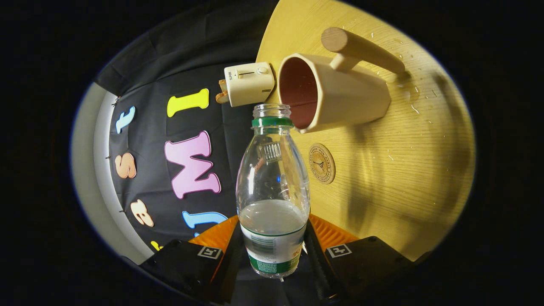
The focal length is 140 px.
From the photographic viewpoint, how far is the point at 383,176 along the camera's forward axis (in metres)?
0.15

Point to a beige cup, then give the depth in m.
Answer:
(335, 96), 0.074 m

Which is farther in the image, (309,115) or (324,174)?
(324,174)

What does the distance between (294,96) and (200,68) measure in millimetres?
975

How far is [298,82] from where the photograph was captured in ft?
0.42

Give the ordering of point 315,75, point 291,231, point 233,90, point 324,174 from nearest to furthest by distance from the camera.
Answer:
point 315,75
point 291,231
point 324,174
point 233,90

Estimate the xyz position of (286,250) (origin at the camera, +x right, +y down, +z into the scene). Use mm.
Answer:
(8, 89, 93)

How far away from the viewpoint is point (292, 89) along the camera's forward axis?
0.446 ft

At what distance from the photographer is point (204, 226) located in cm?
60.4

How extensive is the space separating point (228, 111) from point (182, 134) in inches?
11.30

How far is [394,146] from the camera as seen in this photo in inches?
4.89

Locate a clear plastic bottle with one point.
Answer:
(272, 186)

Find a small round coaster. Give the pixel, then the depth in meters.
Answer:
[321, 163], 0.295 meters

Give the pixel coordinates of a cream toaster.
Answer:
(248,83)

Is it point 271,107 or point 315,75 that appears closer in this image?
point 315,75

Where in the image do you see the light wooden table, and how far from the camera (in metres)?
(395, 169), 0.128 metres

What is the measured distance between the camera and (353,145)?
198 mm

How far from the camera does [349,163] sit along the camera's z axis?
21.7 centimetres

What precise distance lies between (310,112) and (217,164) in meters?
0.60

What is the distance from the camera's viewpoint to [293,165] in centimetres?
9.7

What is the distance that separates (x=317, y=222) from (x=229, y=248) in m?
0.08

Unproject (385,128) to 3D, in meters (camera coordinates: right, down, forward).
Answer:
(0.137, -0.044, 0.130)
